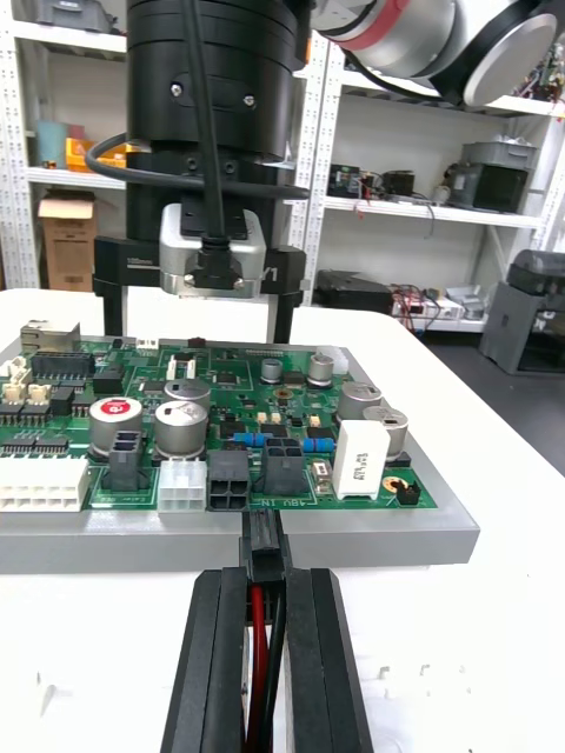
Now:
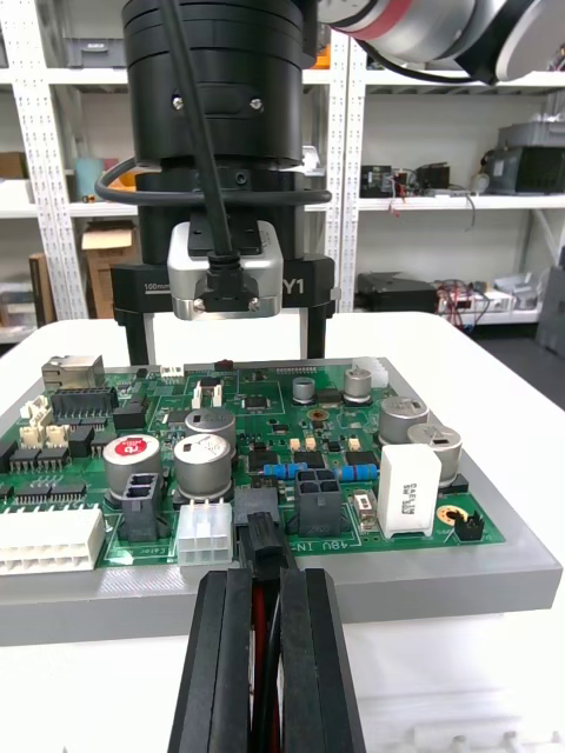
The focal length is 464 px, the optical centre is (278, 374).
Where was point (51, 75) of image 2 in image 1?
[17, 28]
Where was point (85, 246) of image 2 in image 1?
[42, 213]
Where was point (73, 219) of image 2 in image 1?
[31, 184]
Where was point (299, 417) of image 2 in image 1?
[266, 394]
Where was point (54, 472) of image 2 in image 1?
[37, 427]
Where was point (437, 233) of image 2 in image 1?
[397, 238]
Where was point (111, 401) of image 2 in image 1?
[89, 367]
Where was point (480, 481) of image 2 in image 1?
[421, 458]
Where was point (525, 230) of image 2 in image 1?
[479, 244]
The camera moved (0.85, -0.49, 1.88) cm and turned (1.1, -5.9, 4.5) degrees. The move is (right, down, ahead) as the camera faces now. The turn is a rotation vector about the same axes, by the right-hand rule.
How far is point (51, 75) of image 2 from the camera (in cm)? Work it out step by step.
Match in image 1: (17, 28)
Lens distortion: too large to triangulate
Depth by eye ≈ 195.1 cm
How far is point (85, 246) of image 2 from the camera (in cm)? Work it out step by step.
Match in image 1: (42, 213)
Lens distortion: small
Without the rotation = (42, 213) rotated by (-1.1, 5.9, -4.5) degrees = (90, 246)
Parallax in x = 90 − 85 = 5 px, too small to triangulate
Depth by eye ≈ 216.2 cm
